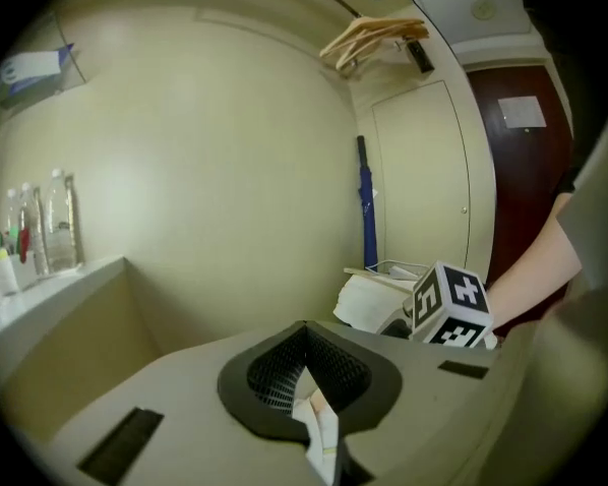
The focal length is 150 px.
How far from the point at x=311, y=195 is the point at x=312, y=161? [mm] 129 millimetres
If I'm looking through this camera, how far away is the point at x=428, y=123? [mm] 426 millimetres
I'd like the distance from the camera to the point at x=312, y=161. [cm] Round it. 51 centimetres
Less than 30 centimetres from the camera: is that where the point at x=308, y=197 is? no
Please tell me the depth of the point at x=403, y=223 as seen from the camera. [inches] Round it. 24 inches
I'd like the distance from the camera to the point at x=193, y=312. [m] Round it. 0.32 metres
